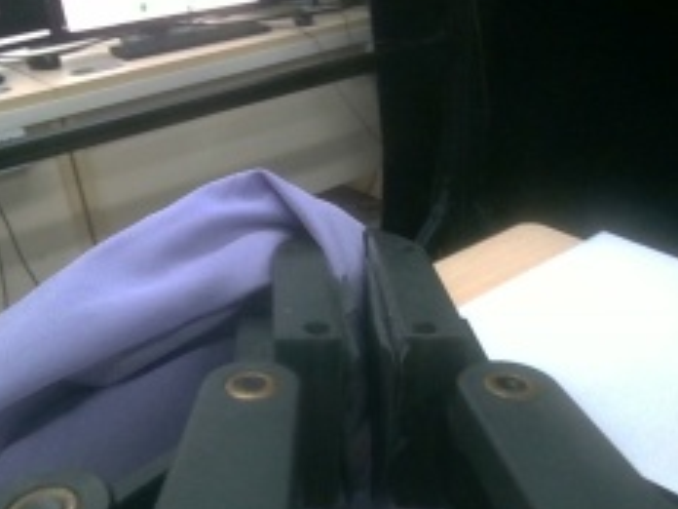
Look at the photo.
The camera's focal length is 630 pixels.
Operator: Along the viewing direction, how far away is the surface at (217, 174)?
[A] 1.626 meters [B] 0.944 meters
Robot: [A]
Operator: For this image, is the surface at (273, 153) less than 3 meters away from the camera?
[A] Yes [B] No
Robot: [A]
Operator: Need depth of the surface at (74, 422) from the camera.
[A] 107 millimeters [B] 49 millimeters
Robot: [A]
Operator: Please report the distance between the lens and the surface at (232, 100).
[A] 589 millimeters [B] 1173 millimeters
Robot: [B]
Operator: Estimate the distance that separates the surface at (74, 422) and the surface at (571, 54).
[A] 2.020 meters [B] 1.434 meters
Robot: [B]
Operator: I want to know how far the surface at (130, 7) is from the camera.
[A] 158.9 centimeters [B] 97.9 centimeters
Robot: [A]
